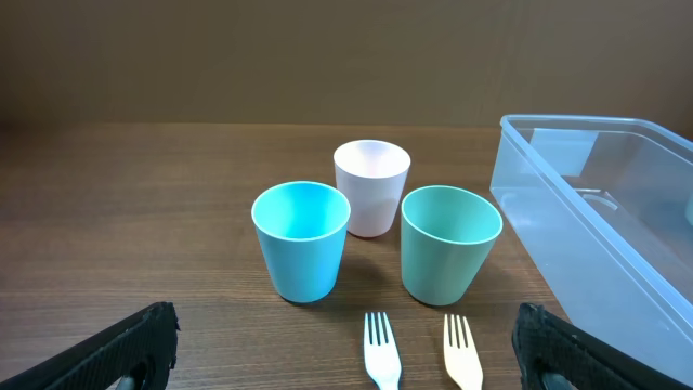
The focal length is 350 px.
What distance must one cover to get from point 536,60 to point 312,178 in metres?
0.422

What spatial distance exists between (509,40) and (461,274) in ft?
1.474

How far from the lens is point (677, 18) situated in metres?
0.547

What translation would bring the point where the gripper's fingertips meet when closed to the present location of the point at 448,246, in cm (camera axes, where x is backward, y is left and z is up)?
(-15.6, -7.3, -0.3)

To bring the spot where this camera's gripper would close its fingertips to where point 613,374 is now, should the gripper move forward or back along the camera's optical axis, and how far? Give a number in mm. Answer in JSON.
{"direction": "back", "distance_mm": 35}

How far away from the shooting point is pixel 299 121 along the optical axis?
0.614m

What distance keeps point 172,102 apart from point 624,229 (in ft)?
2.188

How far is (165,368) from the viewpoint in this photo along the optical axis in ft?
0.294

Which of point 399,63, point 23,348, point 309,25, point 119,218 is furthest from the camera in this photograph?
point 399,63

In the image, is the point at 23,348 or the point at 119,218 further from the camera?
the point at 119,218

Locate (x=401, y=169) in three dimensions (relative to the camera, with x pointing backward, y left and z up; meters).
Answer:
(-0.353, -0.054, 0.026)

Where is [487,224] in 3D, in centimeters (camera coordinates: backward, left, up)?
(-28.8, -11.5, -2.4)

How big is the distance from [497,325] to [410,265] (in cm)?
8.8

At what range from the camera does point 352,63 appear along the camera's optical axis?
0.562m

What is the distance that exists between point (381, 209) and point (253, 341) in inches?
6.48

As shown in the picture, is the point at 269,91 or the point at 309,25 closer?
the point at 309,25

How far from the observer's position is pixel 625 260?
0.733 ft

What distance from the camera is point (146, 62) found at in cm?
54.5

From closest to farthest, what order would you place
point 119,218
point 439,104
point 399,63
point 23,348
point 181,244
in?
point 23,348, point 181,244, point 119,218, point 399,63, point 439,104

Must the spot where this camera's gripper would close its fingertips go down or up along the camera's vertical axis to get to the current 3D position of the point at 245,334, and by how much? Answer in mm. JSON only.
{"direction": "down", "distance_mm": 75}

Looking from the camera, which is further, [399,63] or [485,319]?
[399,63]

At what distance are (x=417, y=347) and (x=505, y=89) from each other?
0.493m

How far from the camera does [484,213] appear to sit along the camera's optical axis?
0.293m

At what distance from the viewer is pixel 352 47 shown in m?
0.548

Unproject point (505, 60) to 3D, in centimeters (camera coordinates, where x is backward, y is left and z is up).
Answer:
(-57.1, -25.7, 22.2)

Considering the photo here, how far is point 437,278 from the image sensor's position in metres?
0.277

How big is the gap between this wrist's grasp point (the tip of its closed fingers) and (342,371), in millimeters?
183
